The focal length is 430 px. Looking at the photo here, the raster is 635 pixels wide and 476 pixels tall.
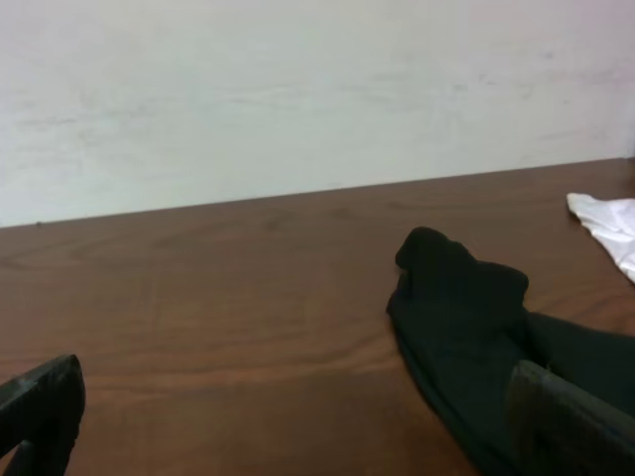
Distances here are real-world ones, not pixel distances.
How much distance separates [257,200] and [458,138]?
0.299 m

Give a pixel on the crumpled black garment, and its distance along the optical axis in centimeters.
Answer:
(465, 336), 31.0 centimeters

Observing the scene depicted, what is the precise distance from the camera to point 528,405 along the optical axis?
90 millimetres

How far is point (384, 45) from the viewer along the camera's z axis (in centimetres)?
54.4

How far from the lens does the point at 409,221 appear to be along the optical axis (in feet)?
1.753

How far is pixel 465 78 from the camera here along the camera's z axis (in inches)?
22.78

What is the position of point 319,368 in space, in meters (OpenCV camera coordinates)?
(0.001, 0.100, 0.332)

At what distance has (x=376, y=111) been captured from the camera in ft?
1.913

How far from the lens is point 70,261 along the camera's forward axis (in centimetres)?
49.4

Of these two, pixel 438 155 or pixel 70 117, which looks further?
pixel 438 155

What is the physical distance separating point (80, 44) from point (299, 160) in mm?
306

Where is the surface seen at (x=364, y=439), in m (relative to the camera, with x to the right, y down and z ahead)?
(0.030, 0.129, 0.277)

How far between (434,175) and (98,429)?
0.529m

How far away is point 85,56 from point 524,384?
0.579 metres

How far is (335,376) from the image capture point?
0.324 metres

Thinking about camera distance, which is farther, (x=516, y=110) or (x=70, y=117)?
(x=516, y=110)

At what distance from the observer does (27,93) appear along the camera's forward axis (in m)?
0.511

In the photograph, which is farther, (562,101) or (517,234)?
(562,101)
